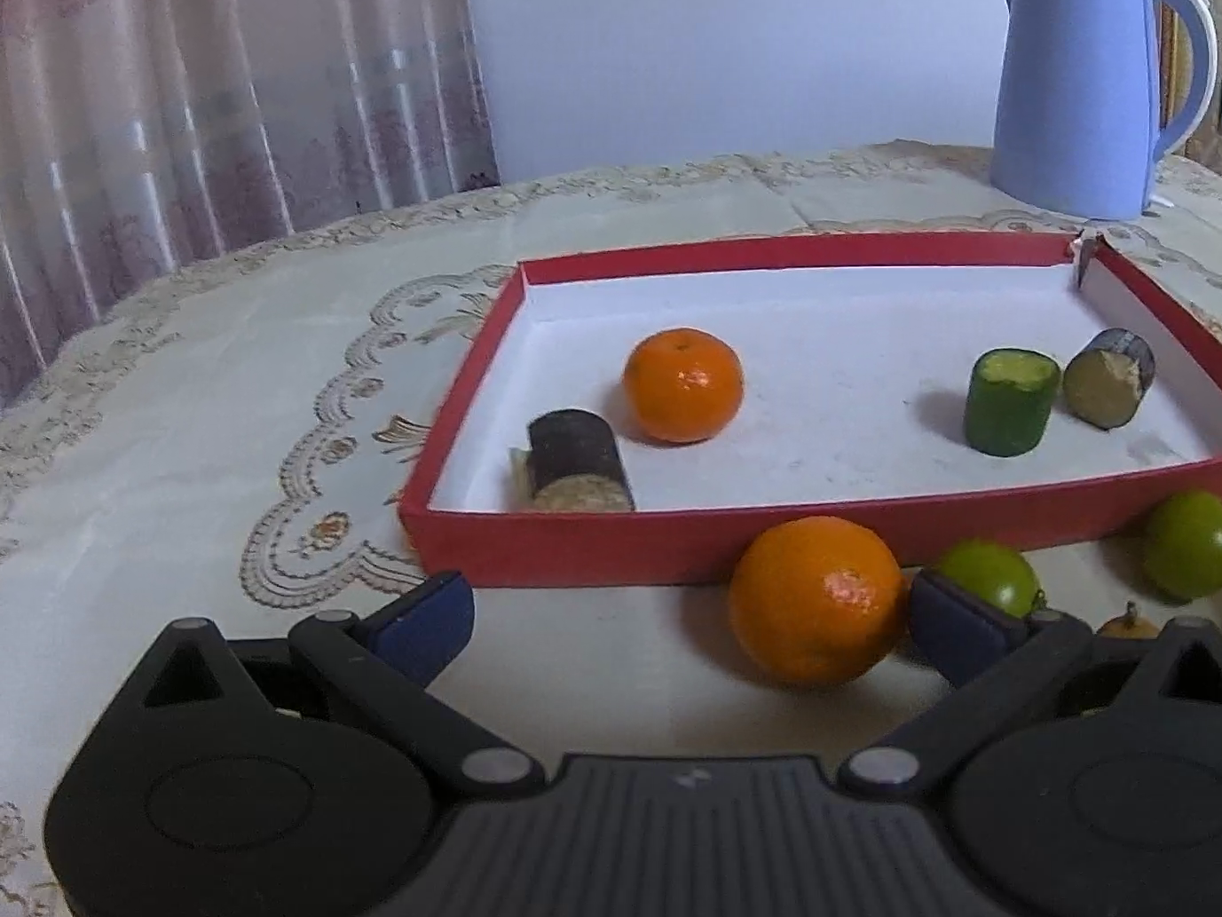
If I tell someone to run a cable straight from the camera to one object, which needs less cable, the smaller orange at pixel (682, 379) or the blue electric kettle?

the smaller orange

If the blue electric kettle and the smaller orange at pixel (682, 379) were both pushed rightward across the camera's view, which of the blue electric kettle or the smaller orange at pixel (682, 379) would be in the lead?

the blue electric kettle

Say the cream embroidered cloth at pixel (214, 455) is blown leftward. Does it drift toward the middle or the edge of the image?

the edge

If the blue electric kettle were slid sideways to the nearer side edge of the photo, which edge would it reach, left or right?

right

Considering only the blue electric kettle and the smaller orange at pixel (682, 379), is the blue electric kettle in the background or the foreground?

the background

